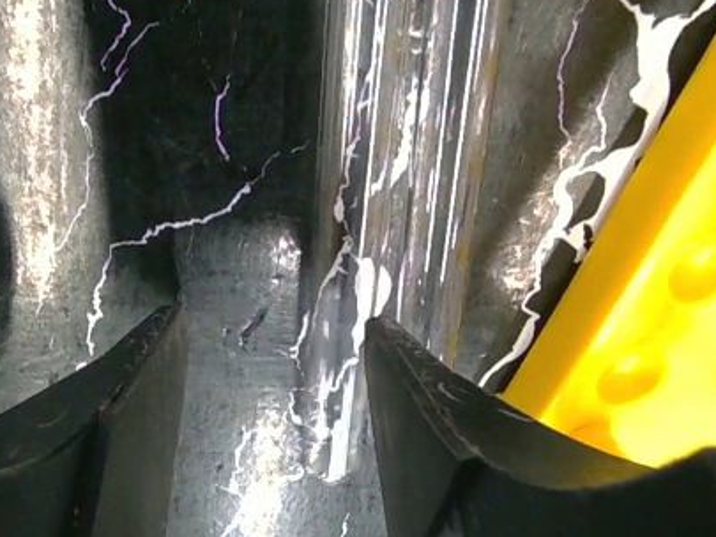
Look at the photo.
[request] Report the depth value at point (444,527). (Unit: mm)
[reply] approx. 85 mm
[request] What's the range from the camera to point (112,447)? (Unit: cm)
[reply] approx. 7.9 cm
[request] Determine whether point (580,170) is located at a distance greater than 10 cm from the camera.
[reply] yep
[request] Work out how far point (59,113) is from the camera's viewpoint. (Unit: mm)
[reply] approx. 125 mm
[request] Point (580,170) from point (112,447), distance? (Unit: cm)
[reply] approx. 12.0 cm
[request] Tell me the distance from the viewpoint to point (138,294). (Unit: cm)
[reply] approx. 15.0 cm
